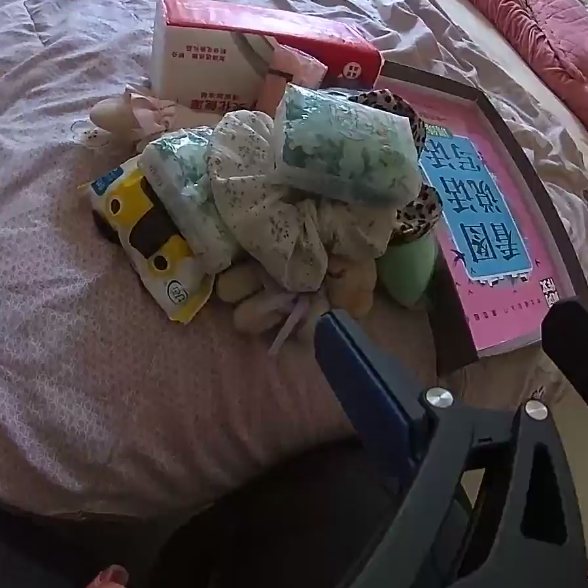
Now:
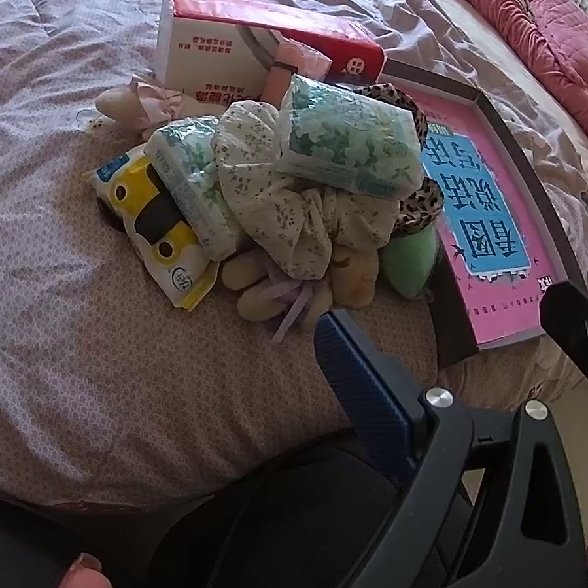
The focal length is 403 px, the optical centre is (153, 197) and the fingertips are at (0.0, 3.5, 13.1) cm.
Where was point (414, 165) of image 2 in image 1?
[410, 174]
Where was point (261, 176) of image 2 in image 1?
[255, 188]
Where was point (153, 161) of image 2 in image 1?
[146, 174]
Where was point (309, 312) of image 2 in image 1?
[306, 323]
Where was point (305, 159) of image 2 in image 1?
[299, 172]
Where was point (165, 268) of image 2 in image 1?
[161, 281]
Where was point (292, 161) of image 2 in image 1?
[286, 174]
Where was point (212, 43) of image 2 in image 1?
[206, 51]
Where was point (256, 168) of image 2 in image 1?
[249, 181]
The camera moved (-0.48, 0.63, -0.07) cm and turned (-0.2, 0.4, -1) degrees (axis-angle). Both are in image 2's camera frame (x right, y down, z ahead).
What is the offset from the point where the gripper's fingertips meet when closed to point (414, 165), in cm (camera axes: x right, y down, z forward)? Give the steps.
In image 1: (410, 174)
Lens distortion: too large to triangulate
Depth ≈ 16.9 cm
Right of the camera ≈ 13.0 cm
Down from the camera ≈ -1.6 cm
From the fingertips = (right, down, depth) − fingertips = (13.0, -1.6, 16.9) − (0.0, 3.5, 13.1) = (13.0, -5.1, 3.8) cm
Between the fingers? no
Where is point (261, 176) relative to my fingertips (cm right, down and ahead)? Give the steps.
In image 1: (255, 188)
Lens distortion: too large to triangulate
Depth ≈ 19.5 cm
Right of the camera ≈ 5.4 cm
Down from the camera ≈ -1.1 cm
From the fingertips = (right, down, depth) − fingertips = (5.4, -1.1, 19.5) − (0.0, 3.5, 13.1) = (5.4, -4.6, 6.4) cm
Between the fingers? no
